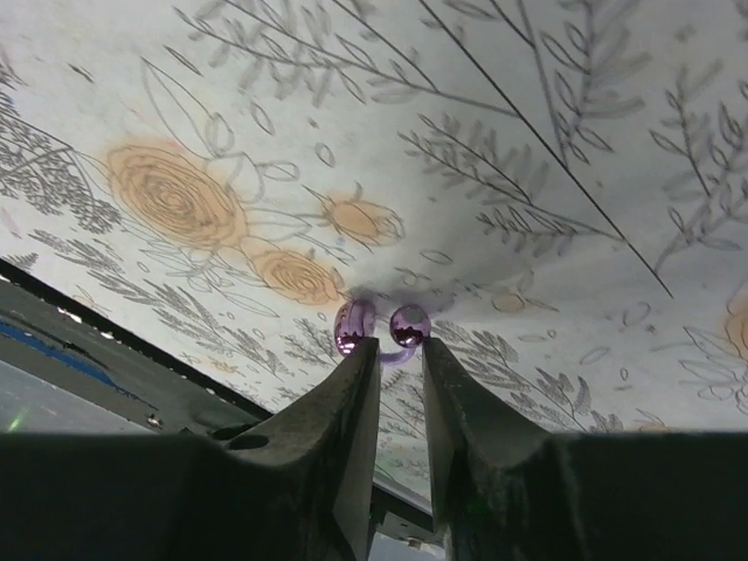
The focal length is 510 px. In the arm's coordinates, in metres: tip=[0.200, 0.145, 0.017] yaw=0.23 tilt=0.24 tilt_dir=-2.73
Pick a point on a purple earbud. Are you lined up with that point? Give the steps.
Purple earbud: at (355, 316)
Where the gripper would land: (405, 330)
Error right in the image ≈ -0.016 m
Error up in the image ≈ 0.001 m
Image right, in the arm's axes = (cos(yaw), sin(yaw)) = (cos(0.23), sin(0.23)) = (0.974, 0.228)
Image up, in the arm's axes = (-sin(yaw), cos(yaw)) = (-0.228, 0.974)
Move = error right × image right + error up × image up = -0.016 × (0.974, 0.228) + 0.001 × (-0.228, 0.974) = (-0.016, -0.003) m
Goal = tip + move = (0.200, 0.145) + (-0.016, -0.003) = (0.184, 0.142) m
Length of the move = √((-0.016)² + (-0.003)²) = 0.016 m
Lined up (within 0.02 m)? 0.016 < 0.02, so yes
